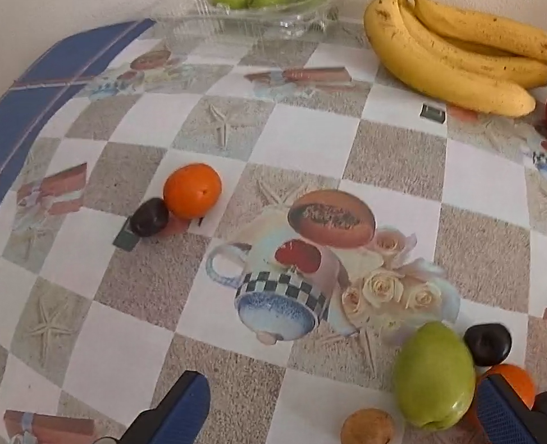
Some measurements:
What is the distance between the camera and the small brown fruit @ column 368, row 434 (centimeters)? About 12.6 cm.
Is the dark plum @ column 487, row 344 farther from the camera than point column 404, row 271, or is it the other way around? Point column 404, row 271.
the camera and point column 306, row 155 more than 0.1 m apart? Yes.
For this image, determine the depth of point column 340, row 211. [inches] About 8.3 in.
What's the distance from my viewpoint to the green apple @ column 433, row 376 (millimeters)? About 122 mm.
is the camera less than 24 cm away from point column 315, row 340 Yes.
